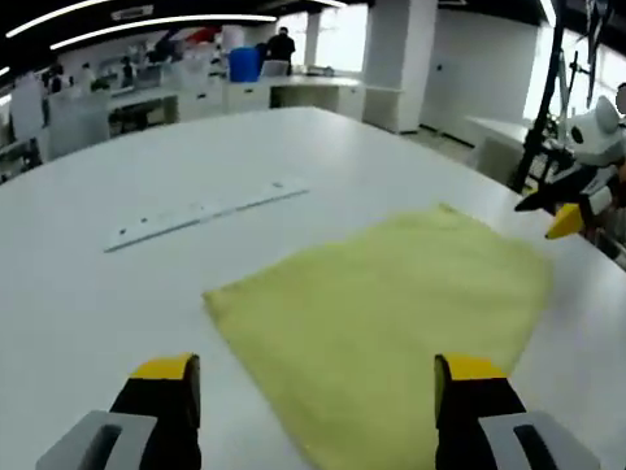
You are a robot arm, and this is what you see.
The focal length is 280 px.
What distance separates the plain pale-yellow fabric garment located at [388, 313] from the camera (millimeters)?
221 millimeters
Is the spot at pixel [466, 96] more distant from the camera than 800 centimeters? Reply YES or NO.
NO
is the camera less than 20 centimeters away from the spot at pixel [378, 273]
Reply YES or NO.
NO
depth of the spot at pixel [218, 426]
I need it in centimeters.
13.6 centimeters
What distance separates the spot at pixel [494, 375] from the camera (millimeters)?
76 millimeters
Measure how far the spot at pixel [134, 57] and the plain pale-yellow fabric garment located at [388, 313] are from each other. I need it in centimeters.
650.8 centimeters
